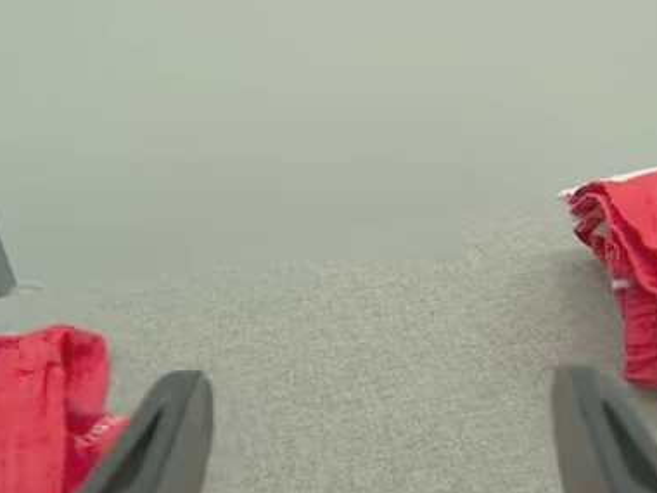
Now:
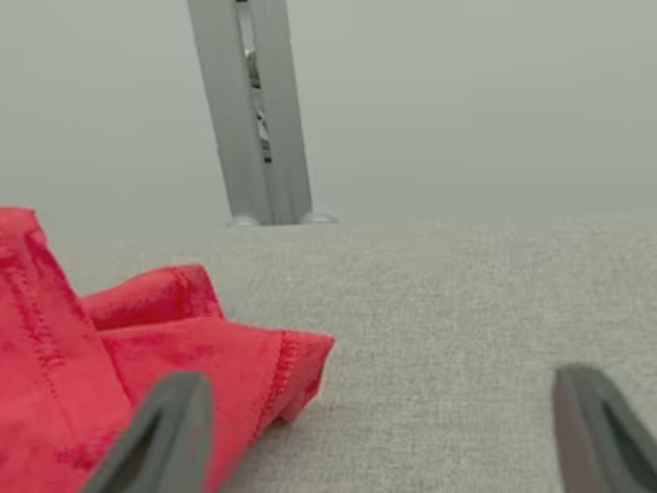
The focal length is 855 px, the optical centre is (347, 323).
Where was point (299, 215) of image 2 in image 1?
[4, 289]
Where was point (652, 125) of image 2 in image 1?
[321, 163]
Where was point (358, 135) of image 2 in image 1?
[47, 206]
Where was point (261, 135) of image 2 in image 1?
out of view
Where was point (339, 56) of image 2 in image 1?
[12, 131]
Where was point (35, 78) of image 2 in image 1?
out of view
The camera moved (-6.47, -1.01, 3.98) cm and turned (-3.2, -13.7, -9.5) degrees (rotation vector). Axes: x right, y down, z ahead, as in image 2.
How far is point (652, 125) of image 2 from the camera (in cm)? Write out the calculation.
Match in image 1: (321, 163)
Lens distortion: small
Corrected for the turn = (321, 163) rotated by (3.2, 13.7, 9.5) degrees = (560, 123)
Shift in x = 560 - 652 = -92 px
Pixels from centre = 560 - 347 = 213 px
Depth = (focal length * move right - pixels from centre * move ahead) / shift = (855 * (-6.47) - 213 * 3.98) / (-92) = (-5531.85 - 847.74) / (-92) = -6379.59 / (-92) = 69.3 cm
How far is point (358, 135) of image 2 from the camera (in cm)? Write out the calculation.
Match in image 1: (47, 206)
Lens distortion: small
Corrected for the turn = (47, 206) rotated by (3.2, 13.7, 9.5) degrees = (286, 134)
Shift in x = 286 - 358 = -72 px
Pixels from centre = 286 - 347 = -61 px
Depth = (focal length * move right - pixels from centre * move ahead) / shift = (855 * (-6.47) - (-61) * 3.98) / (-72) = (-5531.85 - (-242.78)) / (-72) = -5289.07 / (-72) = 73.5 cm
